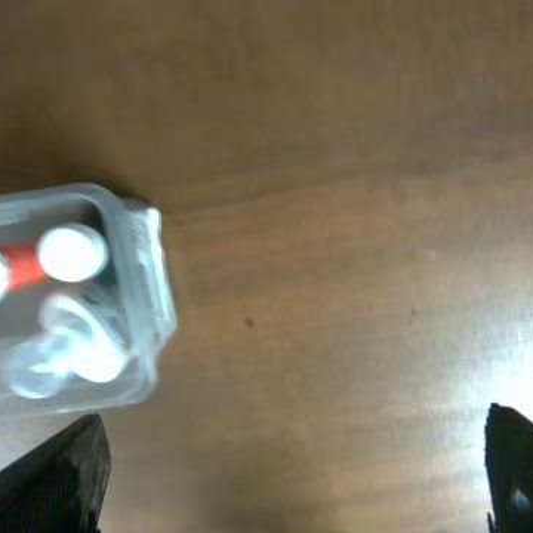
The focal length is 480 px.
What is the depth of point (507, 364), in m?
0.37
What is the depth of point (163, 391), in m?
0.39
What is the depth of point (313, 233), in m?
0.36
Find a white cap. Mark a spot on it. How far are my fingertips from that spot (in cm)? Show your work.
Where the fingertips would meet: pixel (275, 441), depth ≈ 9.5 cm
White cap: pixel (71, 245), depth ≈ 25.8 cm
Ahead = object depth − fingertip depth = 25.8 − 9.5 = 16.3 cm
Right of the fingertips ≈ -11.0 cm
Down from the fingertips ≈ -4.5 cm
Total distance = √(ahead² + right² + down²) = √(16.3² + (-11.0)² + (-4.5)²) = 20.2 cm
